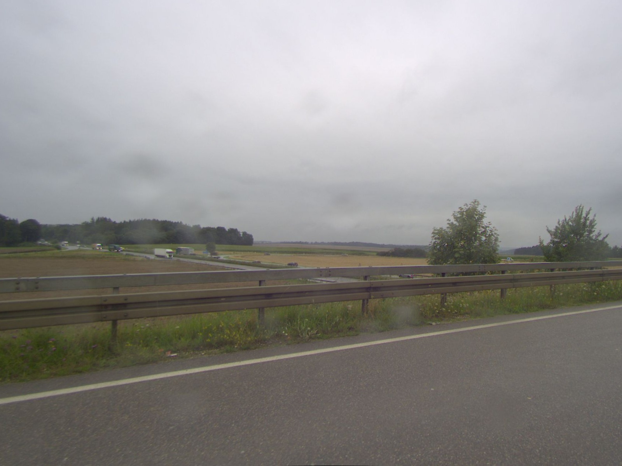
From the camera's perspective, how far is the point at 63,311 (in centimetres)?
4833

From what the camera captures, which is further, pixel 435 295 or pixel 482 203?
pixel 482 203

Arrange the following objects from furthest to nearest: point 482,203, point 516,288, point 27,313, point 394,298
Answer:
point 27,313 > point 482,203 > point 516,288 > point 394,298

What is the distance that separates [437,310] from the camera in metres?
7.42

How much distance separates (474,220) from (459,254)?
1808 millimetres

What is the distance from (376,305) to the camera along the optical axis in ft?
23.3

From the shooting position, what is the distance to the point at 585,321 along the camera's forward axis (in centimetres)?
657

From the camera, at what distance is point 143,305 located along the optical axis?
52.5 m

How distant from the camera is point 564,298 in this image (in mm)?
8846

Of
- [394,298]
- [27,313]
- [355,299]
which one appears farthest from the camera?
[27,313]

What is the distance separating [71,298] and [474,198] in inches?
577

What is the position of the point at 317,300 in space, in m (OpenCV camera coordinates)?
(0.11, 1.04, 6.12)

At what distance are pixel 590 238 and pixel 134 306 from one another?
51.0m

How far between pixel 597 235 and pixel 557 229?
244cm

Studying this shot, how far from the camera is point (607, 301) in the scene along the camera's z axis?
8667 millimetres

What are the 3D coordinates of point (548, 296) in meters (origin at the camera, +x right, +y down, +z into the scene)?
(6.03, 1.54, 9.34)

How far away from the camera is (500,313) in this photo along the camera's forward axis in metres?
7.39

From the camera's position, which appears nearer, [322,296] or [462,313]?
[322,296]

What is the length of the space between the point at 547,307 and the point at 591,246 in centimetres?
2062

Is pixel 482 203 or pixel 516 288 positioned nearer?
pixel 516 288

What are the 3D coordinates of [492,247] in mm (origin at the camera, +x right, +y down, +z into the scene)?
(7367, 572, 15055)

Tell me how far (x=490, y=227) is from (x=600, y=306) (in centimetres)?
822

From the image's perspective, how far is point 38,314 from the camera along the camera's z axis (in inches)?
1837
